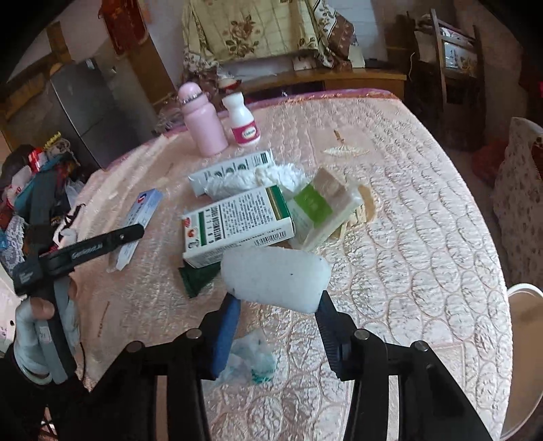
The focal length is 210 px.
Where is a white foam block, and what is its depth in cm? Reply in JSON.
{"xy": [291, 279], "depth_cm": 9.5}
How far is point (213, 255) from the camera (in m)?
0.185
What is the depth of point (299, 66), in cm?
113.7
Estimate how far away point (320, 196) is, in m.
0.181
